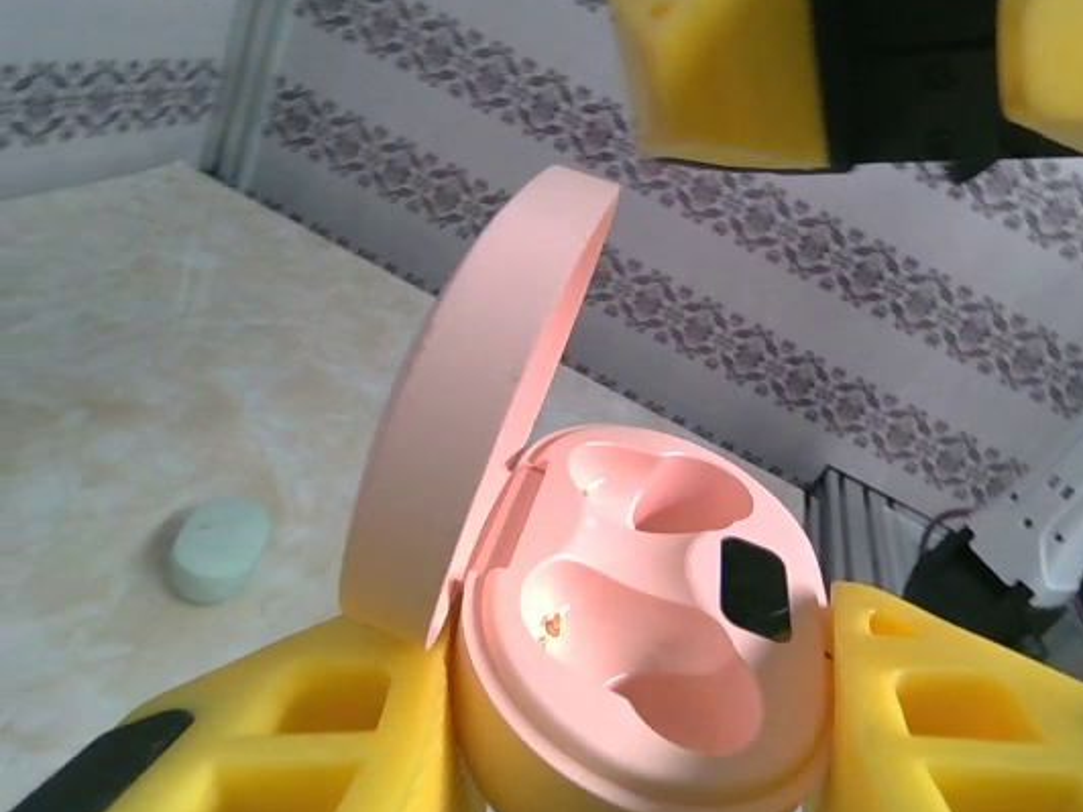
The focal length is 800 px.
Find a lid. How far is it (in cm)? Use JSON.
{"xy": [481, 363], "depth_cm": 7.0}
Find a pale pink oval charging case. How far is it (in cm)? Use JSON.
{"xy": [603, 558], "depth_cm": 8.6}
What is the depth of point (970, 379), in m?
0.796
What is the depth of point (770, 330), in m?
0.819
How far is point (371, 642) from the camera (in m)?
0.074
